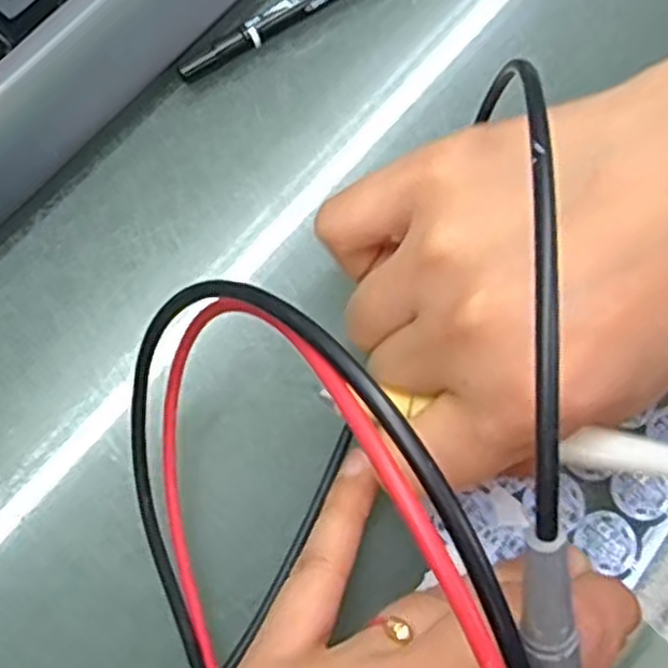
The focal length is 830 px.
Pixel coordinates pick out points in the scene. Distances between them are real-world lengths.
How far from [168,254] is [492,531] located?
0.13 m

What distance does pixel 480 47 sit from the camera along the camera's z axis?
0.935 feet

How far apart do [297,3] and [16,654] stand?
0.22 metres

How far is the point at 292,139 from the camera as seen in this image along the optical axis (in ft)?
0.90

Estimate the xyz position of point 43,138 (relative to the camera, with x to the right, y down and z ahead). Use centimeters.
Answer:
(-9.5, -6.4, 26.2)

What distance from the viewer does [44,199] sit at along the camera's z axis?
0.864 ft

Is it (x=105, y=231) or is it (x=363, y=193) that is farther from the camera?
(x=105, y=231)

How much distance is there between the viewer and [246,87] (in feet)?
0.90

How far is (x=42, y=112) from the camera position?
10.25 inches

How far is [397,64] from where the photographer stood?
0.28 meters

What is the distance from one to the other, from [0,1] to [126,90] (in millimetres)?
47

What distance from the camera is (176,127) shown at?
0.27 m

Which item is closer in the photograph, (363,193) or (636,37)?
(363,193)

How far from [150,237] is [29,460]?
78mm

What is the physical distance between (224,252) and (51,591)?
0.11 m

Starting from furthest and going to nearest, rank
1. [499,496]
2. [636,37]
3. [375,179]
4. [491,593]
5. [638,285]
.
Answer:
[636,37] → [499,496] → [375,179] → [638,285] → [491,593]

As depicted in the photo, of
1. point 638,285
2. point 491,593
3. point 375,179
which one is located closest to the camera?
point 491,593

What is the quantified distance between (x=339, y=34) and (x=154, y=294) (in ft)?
0.37

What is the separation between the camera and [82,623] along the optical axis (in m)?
0.23

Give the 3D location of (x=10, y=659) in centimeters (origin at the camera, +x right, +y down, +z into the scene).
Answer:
(-8.9, 9.0, 23.0)

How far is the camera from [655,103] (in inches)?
7.88

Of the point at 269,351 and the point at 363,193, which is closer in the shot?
the point at 363,193

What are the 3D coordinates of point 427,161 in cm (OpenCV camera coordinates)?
(2.4, -4.4, 21.0)
